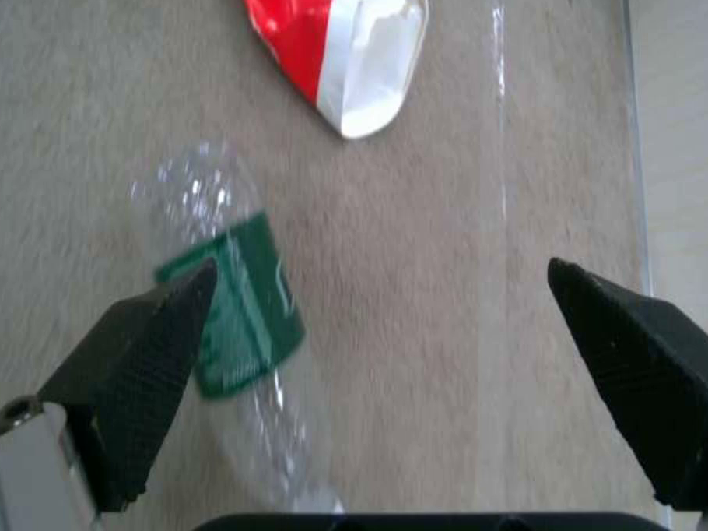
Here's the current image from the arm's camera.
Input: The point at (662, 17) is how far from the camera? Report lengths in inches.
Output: 25.5 in
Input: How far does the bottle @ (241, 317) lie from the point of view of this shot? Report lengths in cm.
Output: 17.5 cm
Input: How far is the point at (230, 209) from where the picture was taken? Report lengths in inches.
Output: 7.6 in
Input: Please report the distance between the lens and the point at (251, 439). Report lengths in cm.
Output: 18.5 cm
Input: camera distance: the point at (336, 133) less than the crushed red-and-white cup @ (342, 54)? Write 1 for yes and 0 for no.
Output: 0
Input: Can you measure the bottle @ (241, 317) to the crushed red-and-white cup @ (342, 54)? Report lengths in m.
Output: 0.137 m
